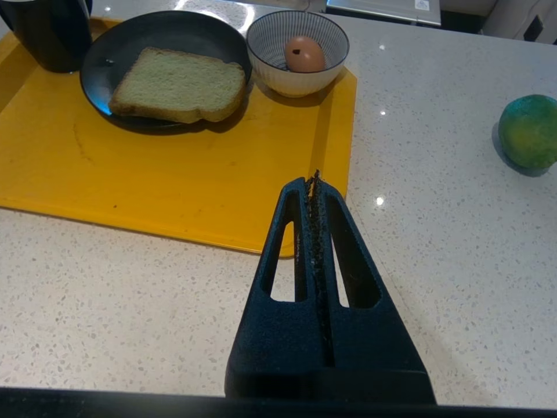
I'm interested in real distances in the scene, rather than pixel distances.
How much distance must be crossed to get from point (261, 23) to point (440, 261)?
1.067 feet

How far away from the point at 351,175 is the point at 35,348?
324 millimetres

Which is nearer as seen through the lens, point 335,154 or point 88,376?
point 88,376

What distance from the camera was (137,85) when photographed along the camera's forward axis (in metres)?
0.408

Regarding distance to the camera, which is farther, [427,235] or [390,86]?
[390,86]

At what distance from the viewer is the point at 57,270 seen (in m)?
0.323

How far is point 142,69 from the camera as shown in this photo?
1.392ft

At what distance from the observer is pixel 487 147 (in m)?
0.428

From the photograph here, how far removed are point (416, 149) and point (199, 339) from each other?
30.4 cm

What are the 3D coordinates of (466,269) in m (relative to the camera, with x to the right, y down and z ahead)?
(0.174, 0.056, 0.345)

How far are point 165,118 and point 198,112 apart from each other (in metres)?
0.038

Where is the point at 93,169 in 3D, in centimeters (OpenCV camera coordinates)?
(-19.2, -4.1, 38.2)

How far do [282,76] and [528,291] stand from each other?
31.3 cm

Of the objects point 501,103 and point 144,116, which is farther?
point 501,103

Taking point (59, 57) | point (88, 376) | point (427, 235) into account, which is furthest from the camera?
point (59, 57)

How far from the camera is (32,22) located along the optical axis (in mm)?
391

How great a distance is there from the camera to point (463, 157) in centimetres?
41.8

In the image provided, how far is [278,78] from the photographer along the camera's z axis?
1.311 ft

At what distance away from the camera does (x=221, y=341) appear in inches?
11.78

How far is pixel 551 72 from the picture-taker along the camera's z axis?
0.513 m

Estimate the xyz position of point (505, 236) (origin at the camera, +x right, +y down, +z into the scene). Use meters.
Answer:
(0.223, 0.027, 0.366)

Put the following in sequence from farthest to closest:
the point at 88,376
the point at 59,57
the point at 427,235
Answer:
the point at 59,57 → the point at 427,235 → the point at 88,376

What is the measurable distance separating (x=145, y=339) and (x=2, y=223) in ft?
0.602
